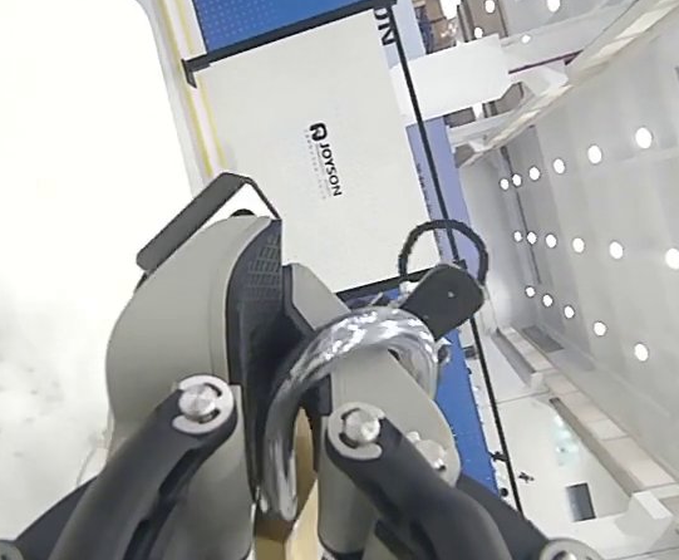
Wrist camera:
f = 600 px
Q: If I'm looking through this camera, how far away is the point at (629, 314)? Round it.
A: 931 centimetres.
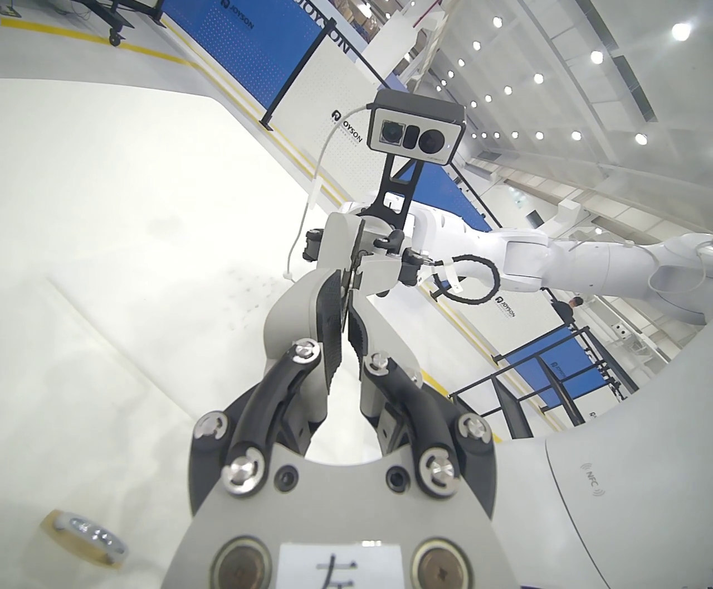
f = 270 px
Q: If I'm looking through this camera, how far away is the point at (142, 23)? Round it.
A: 207 centimetres.
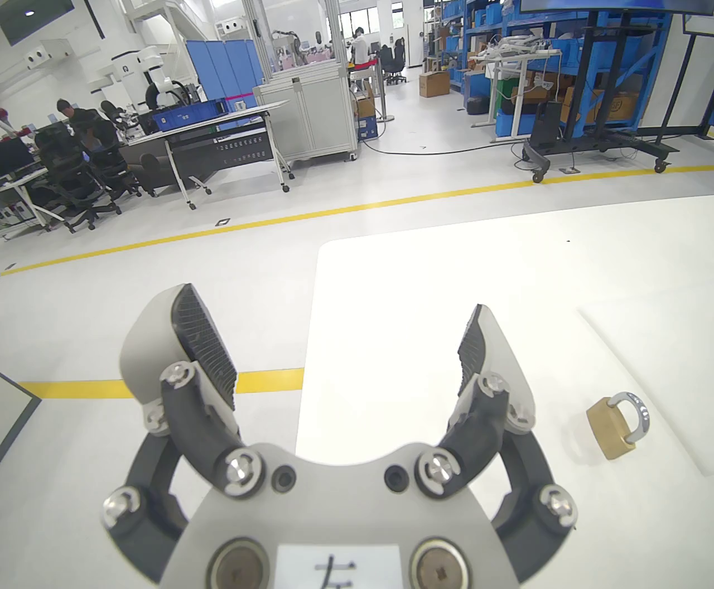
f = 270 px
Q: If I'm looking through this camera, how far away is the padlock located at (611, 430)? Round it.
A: 21 centimetres.
